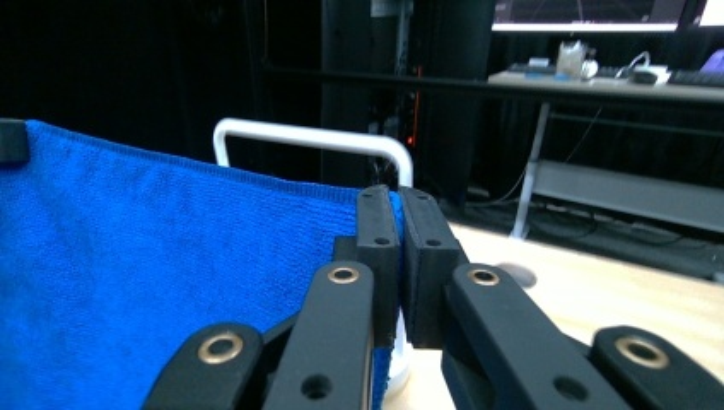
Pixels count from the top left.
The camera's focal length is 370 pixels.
### What distance is the surface at (560, 304) from the camera at, in cm?
37.4 cm

### I'd like to know which is nearer the camera: the surface at (395, 45) or the surface at (554, 77).
The surface at (554, 77)

### Which is closest to the camera between the surface at (96, 40) and the surface at (630, 96)?
The surface at (630, 96)

### Is the surface at (84, 89) less than 50 cm from the camera? Return a boolean.
False

